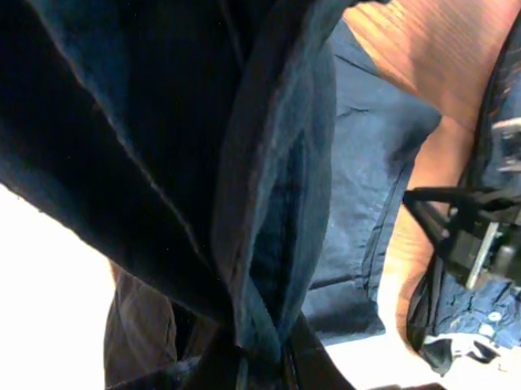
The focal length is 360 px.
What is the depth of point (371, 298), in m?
0.43
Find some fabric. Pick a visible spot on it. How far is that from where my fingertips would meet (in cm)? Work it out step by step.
Where the fingertips would meet: pixel (260, 318), depth ~ 9.5 cm
Fabric: pixel (386, 119), depth ~ 36.5 cm
Forward = object depth - fingertip depth = 36.5 - 9.5 = 27.0 cm
Right of the fingertips ~ 12.5 cm
Down from the fingertips ~ -10.7 cm
Straight-line distance = sqrt(forward**2 + right**2 + down**2) = sqrt(27.0**2 + 12.5**2 + (-10.7)**2) = 31.6 cm
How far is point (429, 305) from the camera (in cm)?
51.0
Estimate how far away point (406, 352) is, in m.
0.54
